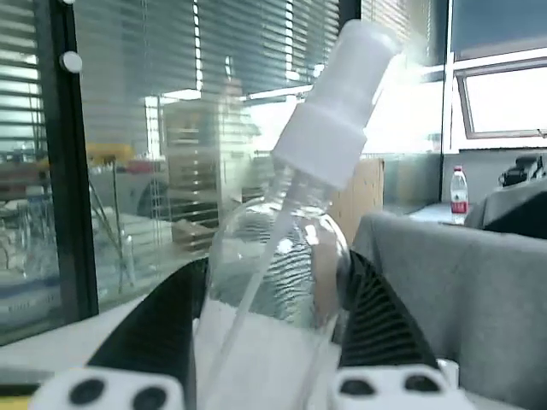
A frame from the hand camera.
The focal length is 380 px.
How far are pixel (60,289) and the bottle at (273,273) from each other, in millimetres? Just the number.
715
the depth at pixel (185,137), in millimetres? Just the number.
875
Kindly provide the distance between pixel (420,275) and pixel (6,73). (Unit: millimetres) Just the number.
720
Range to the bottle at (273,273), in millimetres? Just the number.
114
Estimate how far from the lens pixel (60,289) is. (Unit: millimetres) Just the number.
696
